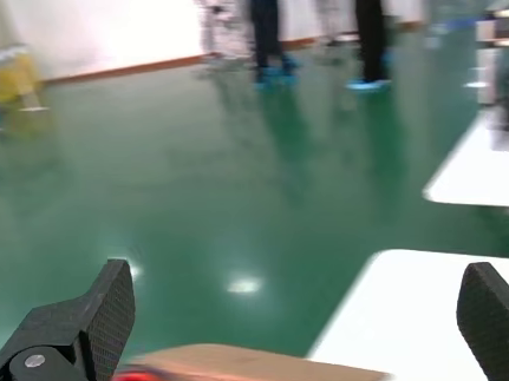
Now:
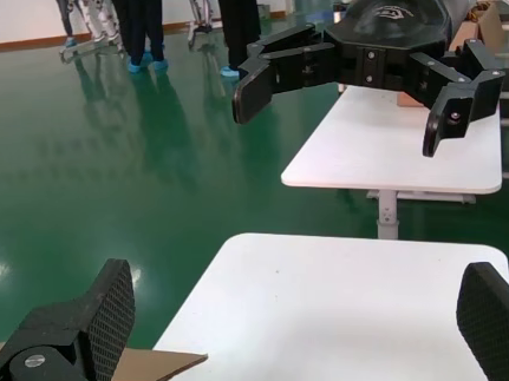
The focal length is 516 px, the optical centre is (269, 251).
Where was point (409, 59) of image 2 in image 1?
out of view
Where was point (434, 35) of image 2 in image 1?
out of view
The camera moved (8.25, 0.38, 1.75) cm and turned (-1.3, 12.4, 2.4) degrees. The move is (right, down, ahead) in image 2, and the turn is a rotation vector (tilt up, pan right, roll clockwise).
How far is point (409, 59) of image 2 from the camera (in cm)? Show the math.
In image 1: out of view, so can't triangulate
Depth by eye ≈ 34.9 cm
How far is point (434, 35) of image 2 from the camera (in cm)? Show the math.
In image 1: out of view, so can't triangulate
Depth by eye ≈ 37.0 cm
